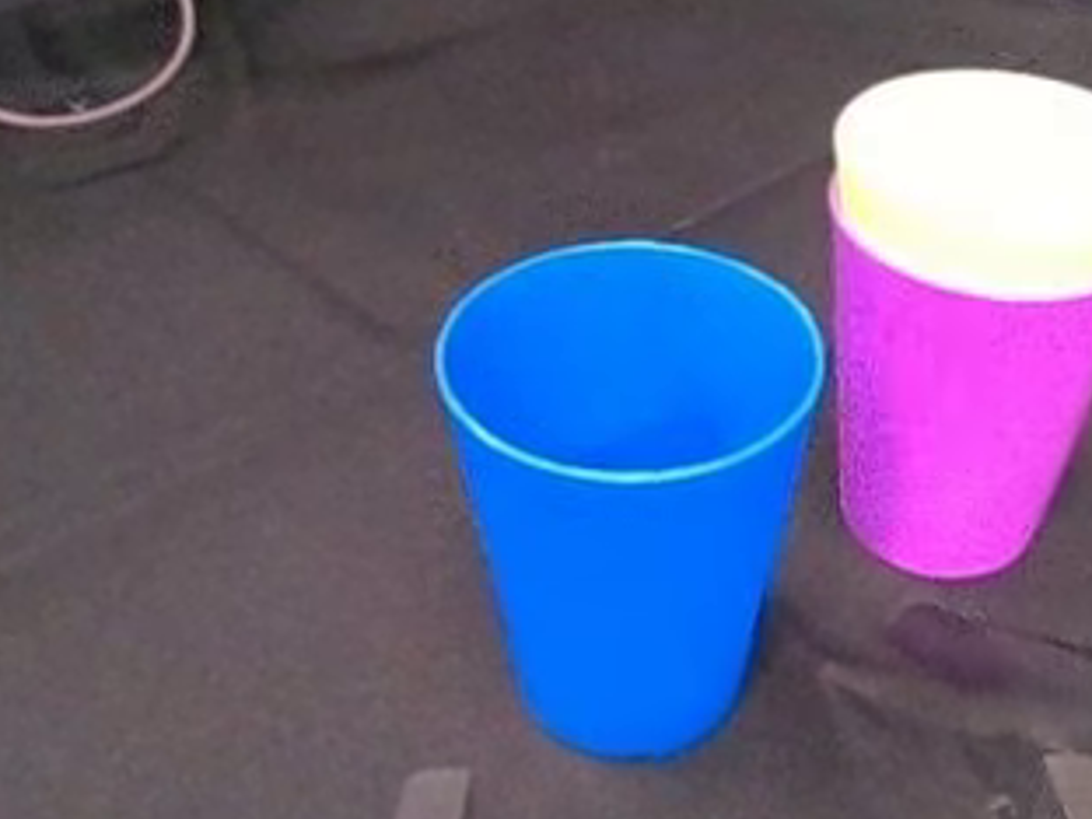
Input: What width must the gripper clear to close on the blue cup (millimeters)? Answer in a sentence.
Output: I'd estimate 56 mm.
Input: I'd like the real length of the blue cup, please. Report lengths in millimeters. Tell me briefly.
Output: Estimated 93 mm.
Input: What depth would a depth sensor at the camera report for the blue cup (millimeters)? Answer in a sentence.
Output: It's 202 mm away.
